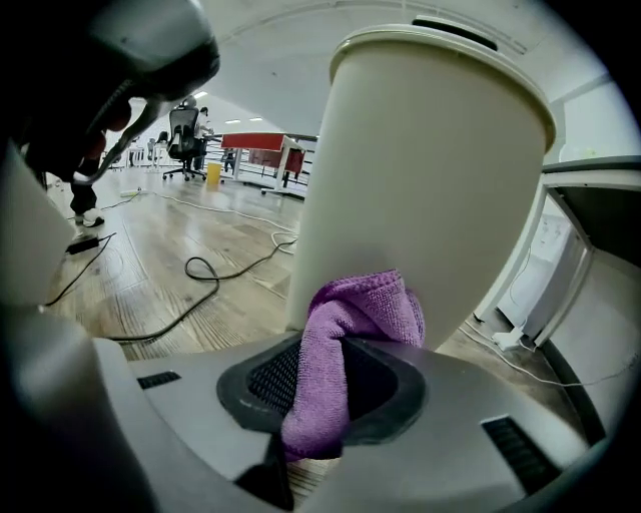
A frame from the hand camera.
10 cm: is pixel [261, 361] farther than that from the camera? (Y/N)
N
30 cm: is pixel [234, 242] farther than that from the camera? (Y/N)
Y
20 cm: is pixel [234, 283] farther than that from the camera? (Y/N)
Y
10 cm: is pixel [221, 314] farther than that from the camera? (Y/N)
Y
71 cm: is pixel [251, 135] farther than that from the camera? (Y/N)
Y
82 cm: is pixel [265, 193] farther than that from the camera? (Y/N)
Y
